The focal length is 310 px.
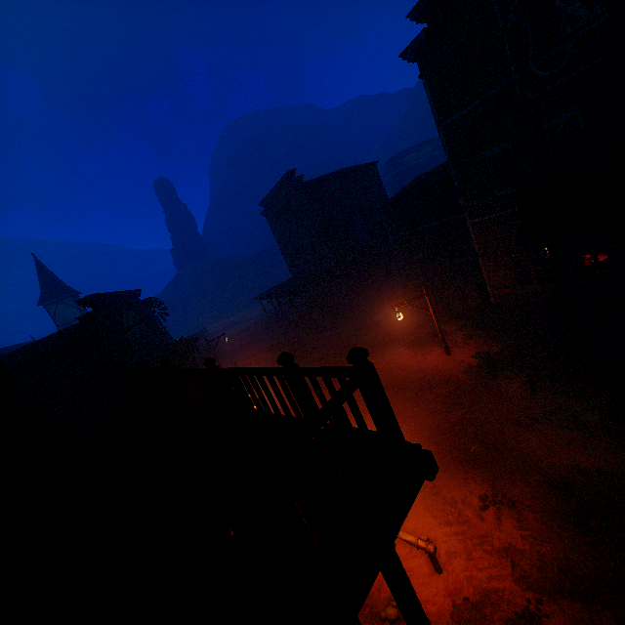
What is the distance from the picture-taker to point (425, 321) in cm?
1866

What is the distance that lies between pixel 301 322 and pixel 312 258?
6.25 metres

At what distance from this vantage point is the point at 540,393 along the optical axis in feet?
31.6

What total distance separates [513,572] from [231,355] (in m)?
27.9

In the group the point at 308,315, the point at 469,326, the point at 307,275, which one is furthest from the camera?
the point at 307,275

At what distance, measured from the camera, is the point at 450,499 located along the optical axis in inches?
300

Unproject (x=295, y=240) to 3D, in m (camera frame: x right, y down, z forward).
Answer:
(-1.69, -7.10, 30.92)

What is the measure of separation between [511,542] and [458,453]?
261 cm

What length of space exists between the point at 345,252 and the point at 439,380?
16976mm

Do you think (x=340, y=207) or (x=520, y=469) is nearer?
(x=520, y=469)

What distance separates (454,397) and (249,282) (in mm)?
60996

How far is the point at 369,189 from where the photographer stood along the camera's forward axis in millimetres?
28203

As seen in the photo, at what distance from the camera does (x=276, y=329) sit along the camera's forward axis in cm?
3384

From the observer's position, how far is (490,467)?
26.1 feet

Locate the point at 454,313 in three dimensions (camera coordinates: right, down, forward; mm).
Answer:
(7978, 82, 17547)

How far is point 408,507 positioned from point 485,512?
6.14 m

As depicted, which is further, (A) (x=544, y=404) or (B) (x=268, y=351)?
(B) (x=268, y=351)

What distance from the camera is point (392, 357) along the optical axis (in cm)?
1600

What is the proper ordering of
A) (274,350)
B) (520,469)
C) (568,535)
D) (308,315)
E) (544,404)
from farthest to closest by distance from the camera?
(308,315) → (274,350) → (544,404) → (520,469) → (568,535)

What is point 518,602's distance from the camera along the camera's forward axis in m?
5.37

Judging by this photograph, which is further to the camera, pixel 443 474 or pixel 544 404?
pixel 544 404

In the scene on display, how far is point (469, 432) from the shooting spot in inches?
368

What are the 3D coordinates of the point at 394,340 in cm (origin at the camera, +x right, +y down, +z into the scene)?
(471, 161, 1803)
